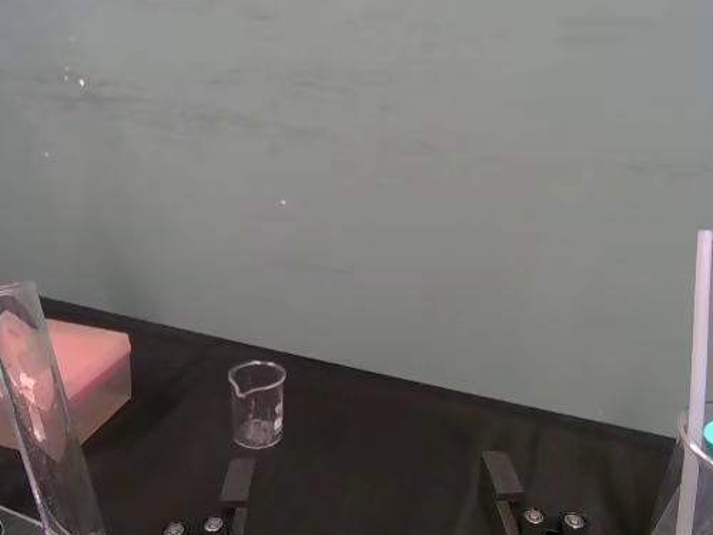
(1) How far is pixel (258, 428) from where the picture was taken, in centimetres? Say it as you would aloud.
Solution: thirty-eight centimetres
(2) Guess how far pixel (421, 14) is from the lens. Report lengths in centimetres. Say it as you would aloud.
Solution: sixty-five centimetres
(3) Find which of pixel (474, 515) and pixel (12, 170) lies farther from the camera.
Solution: pixel (12, 170)
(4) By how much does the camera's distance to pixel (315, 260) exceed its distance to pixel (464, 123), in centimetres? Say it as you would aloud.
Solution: twelve centimetres
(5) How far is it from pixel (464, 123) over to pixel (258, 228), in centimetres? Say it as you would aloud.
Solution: thirty-two centimetres
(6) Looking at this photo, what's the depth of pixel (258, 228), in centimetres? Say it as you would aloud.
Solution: eighty centimetres
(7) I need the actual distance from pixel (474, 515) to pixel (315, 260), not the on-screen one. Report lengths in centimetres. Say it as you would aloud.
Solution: forty-nine centimetres
